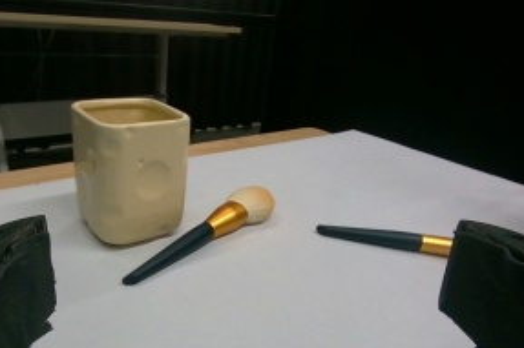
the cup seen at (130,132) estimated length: 13.5 cm
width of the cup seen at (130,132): 9.6 cm
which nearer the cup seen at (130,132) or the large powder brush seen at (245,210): The cup
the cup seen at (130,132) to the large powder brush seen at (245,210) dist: 14.4 cm
